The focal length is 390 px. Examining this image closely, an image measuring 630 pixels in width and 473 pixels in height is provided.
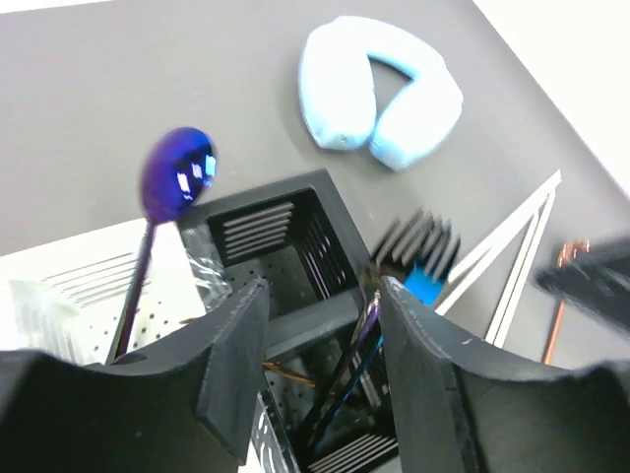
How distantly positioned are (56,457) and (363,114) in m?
0.36

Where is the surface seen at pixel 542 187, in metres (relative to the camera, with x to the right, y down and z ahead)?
(0.278, -0.062, 0.476)

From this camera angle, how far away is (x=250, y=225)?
0.902 feet

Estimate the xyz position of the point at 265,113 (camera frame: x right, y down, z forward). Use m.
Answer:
(-0.063, -0.142, 0.441)

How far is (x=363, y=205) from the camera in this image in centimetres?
41.7

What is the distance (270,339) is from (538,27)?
64.4cm

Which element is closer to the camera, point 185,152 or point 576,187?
point 185,152

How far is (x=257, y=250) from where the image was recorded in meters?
0.33

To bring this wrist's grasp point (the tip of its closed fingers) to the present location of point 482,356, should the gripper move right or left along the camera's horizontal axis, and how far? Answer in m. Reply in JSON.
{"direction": "right", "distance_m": 0.031}

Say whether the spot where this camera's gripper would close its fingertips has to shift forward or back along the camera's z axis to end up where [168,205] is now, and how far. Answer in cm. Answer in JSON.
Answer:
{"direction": "forward", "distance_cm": 5.9}

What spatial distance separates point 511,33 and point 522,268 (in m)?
0.43

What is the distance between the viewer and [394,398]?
0.403ft

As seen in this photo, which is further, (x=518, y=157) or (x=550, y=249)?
(x=518, y=157)

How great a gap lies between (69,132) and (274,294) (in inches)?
10.61

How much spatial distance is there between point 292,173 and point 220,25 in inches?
9.23

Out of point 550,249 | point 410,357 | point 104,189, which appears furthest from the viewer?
point 550,249

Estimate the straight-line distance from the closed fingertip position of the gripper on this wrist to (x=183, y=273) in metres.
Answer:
0.11

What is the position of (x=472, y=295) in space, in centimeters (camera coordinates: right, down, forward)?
(15.9, 6.0, 39.8)

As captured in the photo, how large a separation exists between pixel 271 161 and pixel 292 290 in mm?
153

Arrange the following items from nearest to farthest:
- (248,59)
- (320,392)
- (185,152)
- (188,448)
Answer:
(188,448)
(185,152)
(320,392)
(248,59)

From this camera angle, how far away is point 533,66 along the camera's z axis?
22.92 inches

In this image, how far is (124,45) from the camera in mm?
443

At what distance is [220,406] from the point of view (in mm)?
87

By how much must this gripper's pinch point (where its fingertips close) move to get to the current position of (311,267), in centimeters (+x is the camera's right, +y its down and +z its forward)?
(-0.8, 0.6, 17.7)

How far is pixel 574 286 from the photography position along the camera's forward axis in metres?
0.21

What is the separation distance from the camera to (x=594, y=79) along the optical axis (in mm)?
538

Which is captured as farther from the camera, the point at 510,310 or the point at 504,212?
the point at 504,212
